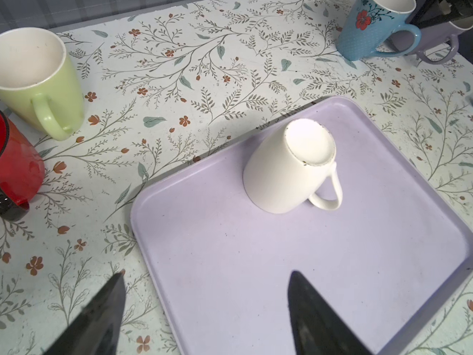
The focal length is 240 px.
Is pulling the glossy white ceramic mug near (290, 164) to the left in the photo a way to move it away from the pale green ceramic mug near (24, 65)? no
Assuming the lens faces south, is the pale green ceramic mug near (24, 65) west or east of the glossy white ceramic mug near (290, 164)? east
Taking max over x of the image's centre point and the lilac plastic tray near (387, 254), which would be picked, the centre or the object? the object
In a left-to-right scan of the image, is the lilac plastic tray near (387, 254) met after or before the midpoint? after
